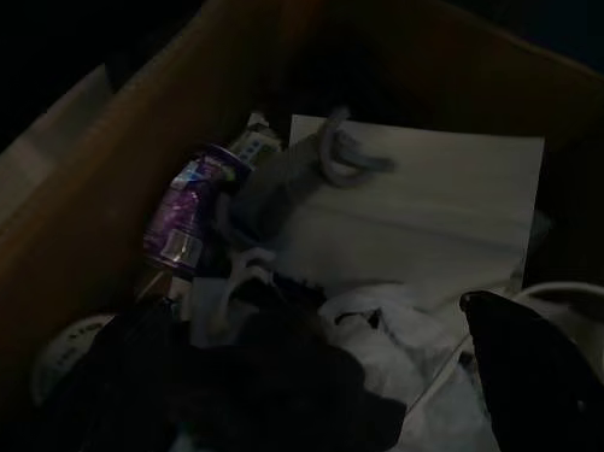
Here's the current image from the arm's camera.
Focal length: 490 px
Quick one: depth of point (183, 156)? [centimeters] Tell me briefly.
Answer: I'd say 37.4 cm.
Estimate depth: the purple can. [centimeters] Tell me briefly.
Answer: I'd say 35.2 cm.
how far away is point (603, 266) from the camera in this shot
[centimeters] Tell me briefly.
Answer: Approximately 33.1 cm.
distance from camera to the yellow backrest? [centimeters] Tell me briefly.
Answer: There isn't a yellow backrest in this view.
